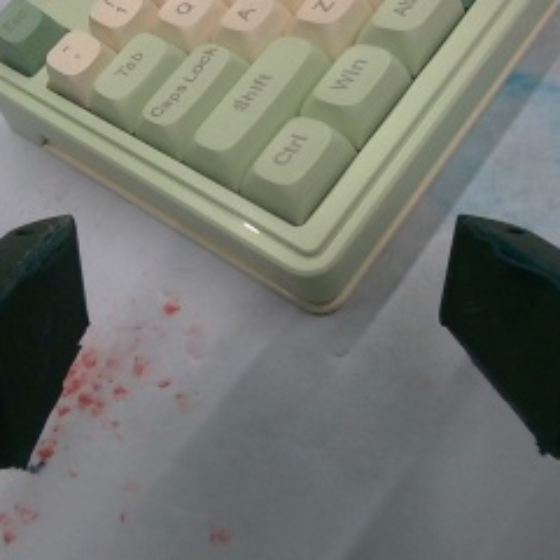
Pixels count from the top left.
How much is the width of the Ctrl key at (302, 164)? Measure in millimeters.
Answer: Roughly 23 millimeters.
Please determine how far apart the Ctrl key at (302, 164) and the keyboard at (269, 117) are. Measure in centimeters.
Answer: Roughly 1.7 centimeters in a straight line.
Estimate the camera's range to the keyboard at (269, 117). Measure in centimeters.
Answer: That's 11.9 centimeters.
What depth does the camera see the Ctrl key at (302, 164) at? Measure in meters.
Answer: 0.110 meters or so.
